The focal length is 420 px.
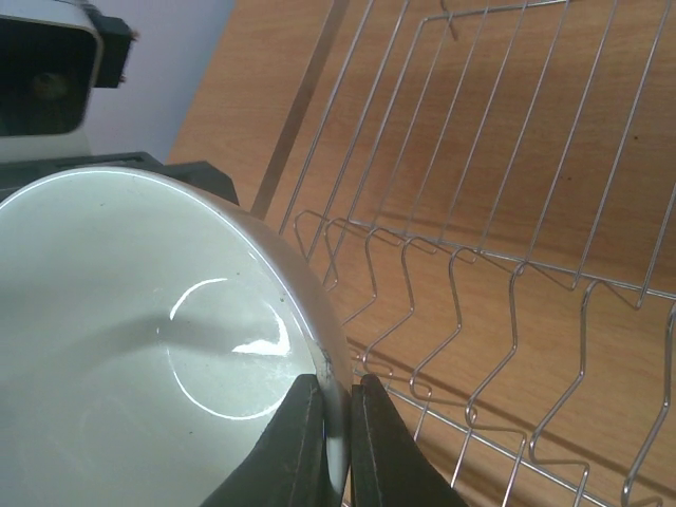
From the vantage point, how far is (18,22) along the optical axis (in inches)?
4.30

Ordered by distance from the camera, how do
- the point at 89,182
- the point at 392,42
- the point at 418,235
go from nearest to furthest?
1. the point at 89,182
2. the point at 418,235
3. the point at 392,42

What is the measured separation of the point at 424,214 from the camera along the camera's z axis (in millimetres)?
336

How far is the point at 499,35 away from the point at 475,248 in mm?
184

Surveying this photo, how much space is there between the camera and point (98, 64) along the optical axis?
133mm

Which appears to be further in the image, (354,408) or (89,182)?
(89,182)

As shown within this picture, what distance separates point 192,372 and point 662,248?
25.8cm

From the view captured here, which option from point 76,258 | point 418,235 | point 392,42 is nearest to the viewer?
point 76,258

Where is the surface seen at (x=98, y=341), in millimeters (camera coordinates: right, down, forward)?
(-83, 32, 145)

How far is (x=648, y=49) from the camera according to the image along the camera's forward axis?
26.9cm

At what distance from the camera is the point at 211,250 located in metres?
0.135

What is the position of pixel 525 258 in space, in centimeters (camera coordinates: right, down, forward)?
(12.6, 0.5, 27.4)

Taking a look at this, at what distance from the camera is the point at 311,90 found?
470 mm

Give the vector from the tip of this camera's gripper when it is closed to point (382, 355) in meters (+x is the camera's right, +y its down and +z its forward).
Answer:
(0.037, 0.048, 0.228)

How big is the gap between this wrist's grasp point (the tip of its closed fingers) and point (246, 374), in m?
0.062

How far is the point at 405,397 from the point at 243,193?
307 mm

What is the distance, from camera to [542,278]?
0.885 feet

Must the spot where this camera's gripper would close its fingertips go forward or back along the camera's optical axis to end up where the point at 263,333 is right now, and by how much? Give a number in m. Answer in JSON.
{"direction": "forward", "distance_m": 0.050}

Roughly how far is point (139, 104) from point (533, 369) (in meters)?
0.650

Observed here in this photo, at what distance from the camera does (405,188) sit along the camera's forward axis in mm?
355

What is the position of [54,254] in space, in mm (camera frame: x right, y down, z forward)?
(-85, 1, 124)

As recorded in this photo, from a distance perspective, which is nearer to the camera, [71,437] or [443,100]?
[71,437]

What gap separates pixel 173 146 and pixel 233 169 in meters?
0.180

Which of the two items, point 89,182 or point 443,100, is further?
point 443,100

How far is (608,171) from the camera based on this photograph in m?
0.263

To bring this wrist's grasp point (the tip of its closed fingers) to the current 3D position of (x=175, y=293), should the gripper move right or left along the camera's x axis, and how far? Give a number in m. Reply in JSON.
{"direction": "left", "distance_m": 0.058}

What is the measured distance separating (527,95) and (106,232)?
30.5cm
